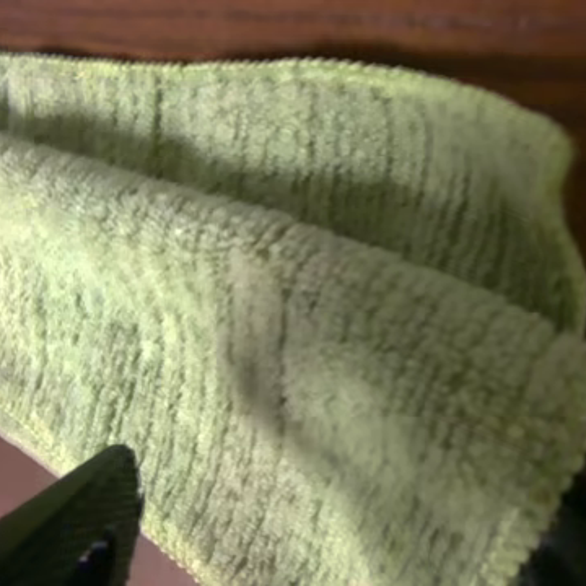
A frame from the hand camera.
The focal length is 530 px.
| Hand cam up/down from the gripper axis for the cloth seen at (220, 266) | Up |
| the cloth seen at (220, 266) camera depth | 9.8 cm |
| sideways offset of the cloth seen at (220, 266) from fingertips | 1.7 cm to the left |
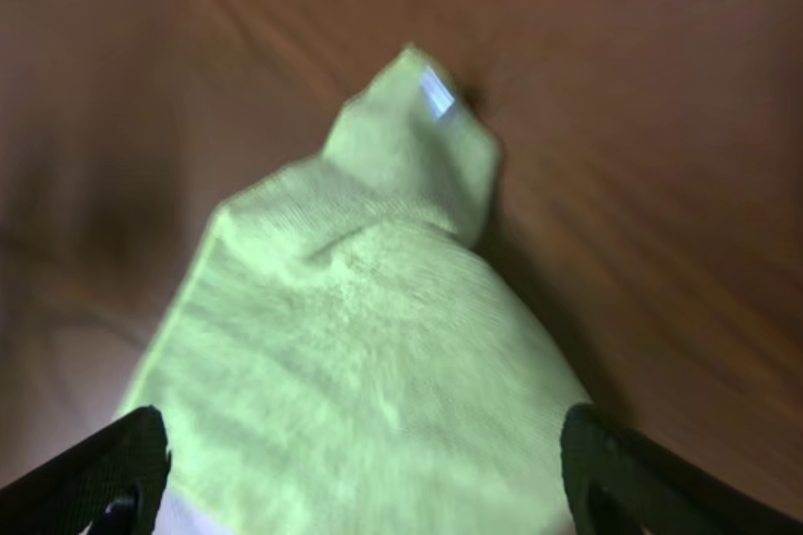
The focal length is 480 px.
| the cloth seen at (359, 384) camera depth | 26.6 cm |
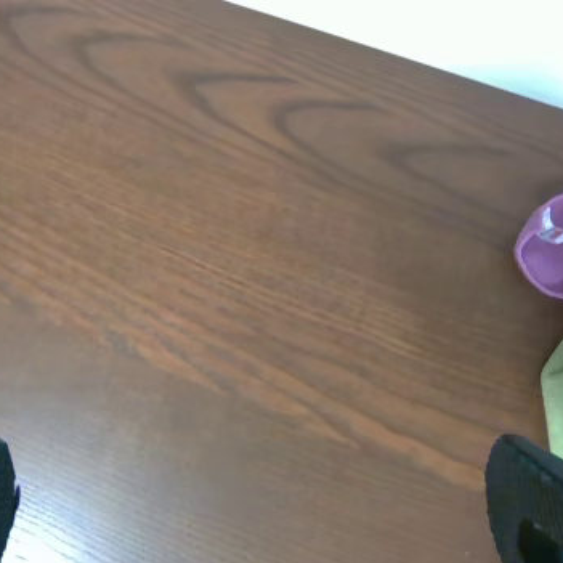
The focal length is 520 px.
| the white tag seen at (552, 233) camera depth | 41.2 cm |
